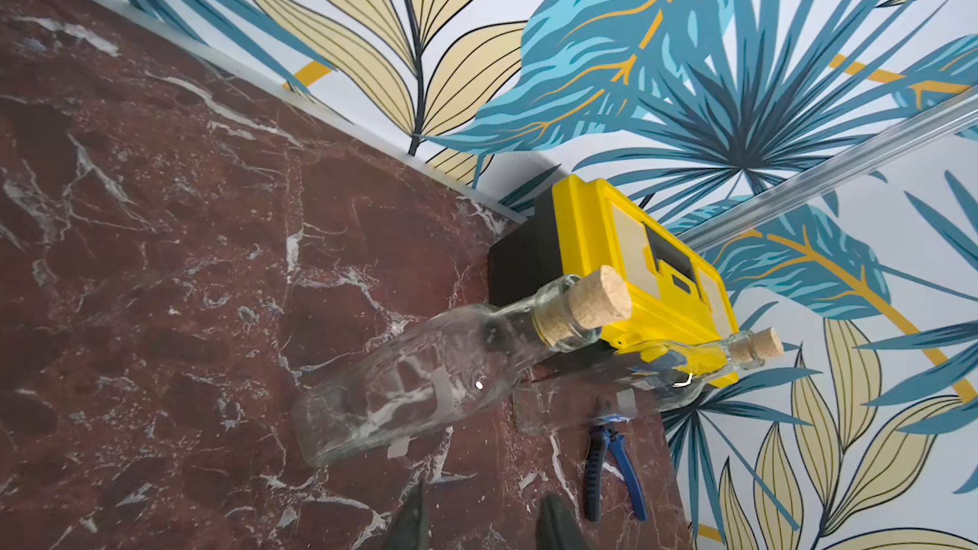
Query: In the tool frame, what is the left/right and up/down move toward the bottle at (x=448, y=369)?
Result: 17 millimetres to the left, 50 millimetres down.
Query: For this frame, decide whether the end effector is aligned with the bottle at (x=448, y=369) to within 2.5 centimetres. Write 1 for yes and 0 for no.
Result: 0
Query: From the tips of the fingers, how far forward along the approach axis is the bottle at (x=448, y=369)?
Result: Approximately 108 millimetres.
